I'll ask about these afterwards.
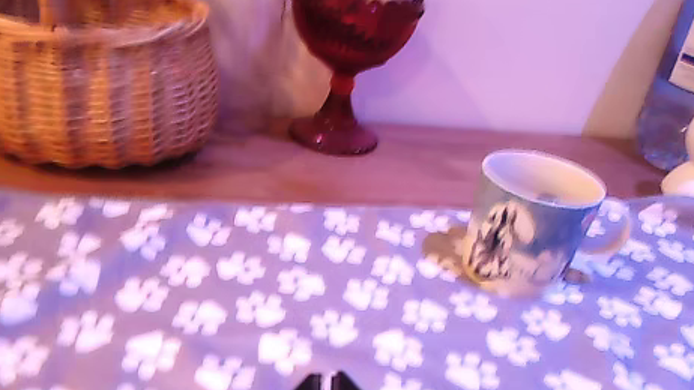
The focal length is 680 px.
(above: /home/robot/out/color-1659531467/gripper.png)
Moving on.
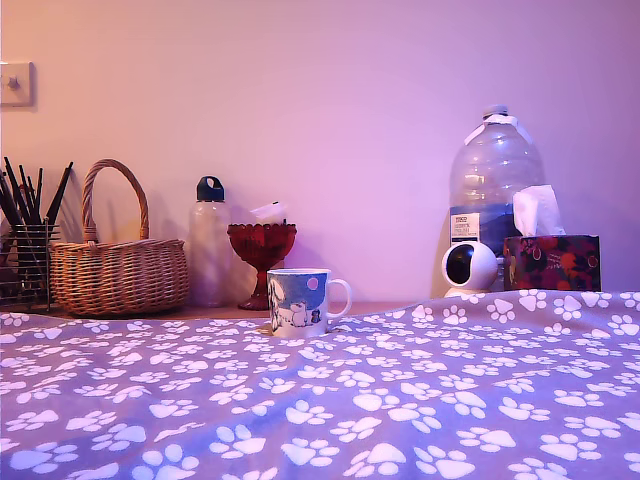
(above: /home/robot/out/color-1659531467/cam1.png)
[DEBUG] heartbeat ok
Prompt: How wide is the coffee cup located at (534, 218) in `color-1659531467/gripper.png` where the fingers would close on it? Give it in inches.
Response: 2.9 in

